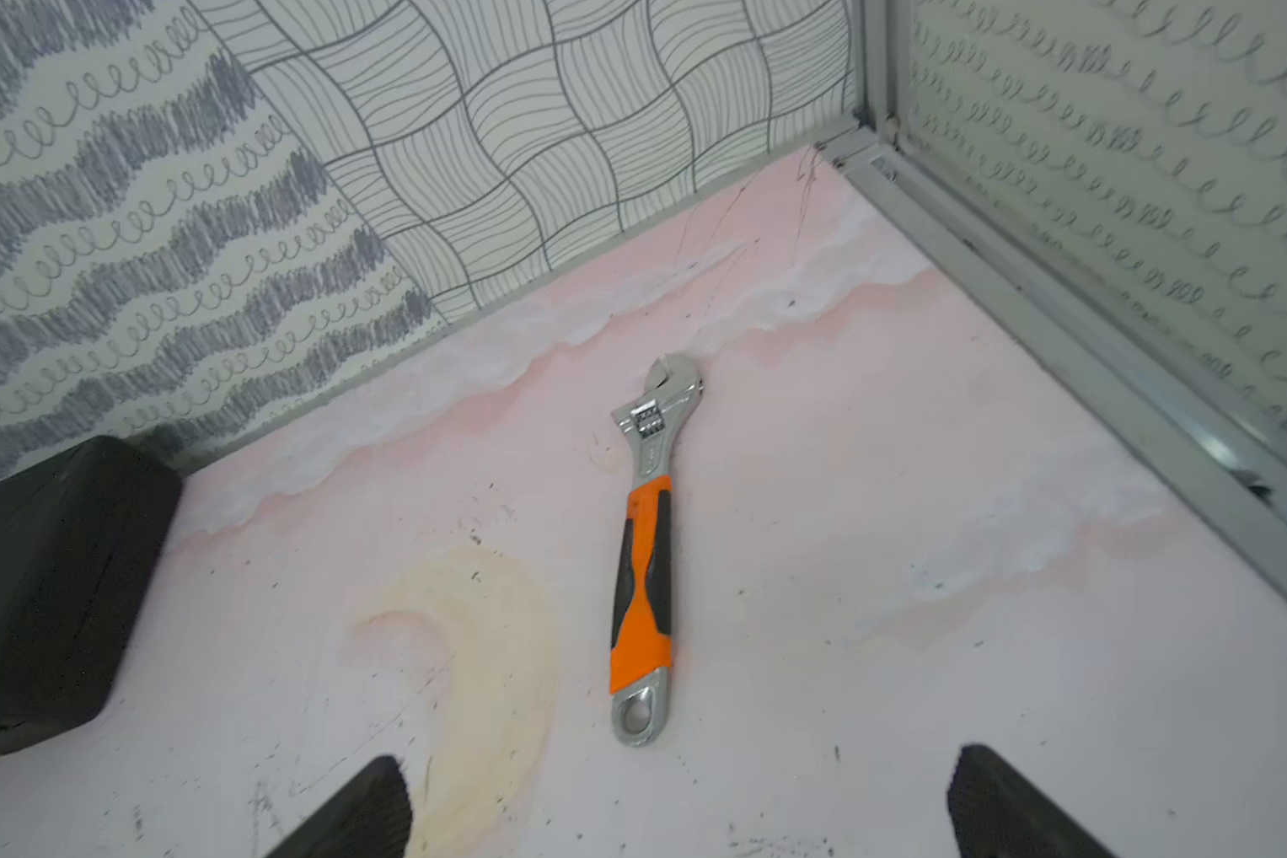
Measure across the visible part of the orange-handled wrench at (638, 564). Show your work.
Real size ~ 19.8 cm
Edge pixels: (620, 740), (661, 358)
Size in the image = sqrt((661 - 620)**2 + (740 - 358)**2) = 384 px
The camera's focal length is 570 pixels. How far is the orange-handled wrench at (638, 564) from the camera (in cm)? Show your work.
Depth = focal length * real size / size in the image = 570 * 19.8 / 384 = 29.4 cm
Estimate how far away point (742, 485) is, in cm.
29.7
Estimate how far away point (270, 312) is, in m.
0.434
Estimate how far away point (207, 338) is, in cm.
43.1
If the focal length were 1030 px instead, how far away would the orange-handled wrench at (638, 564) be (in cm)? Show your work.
Depth = focal length * real size / size in the image = 1030 * 19.8 / 384 = 53.1 cm
